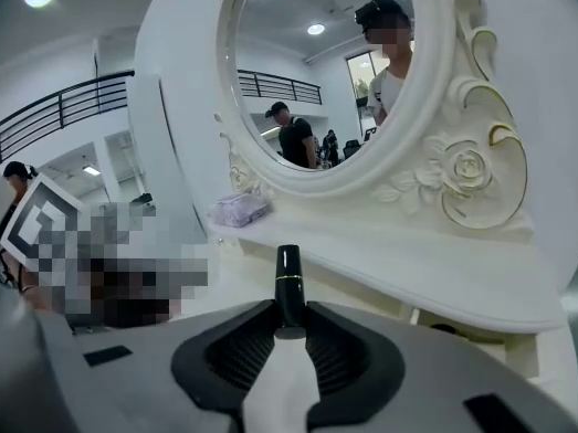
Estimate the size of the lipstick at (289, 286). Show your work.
Real span ~ 6.0 cm
Opposite edges: (289, 245), (289, 326)
Span in the image = 326 - 245 = 81 px
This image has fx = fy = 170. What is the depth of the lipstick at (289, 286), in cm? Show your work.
Depth = focal length * real span / span in the image = 170 * 6.0 / 81 = 12.6 cm
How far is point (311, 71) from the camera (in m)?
3.72
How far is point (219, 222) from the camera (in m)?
0.44
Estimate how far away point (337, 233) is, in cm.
27.3
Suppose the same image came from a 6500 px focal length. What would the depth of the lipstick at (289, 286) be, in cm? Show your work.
Depth = focal length * real span / span in the image = 6500 * 6.0 / 81 = 481.5 cm
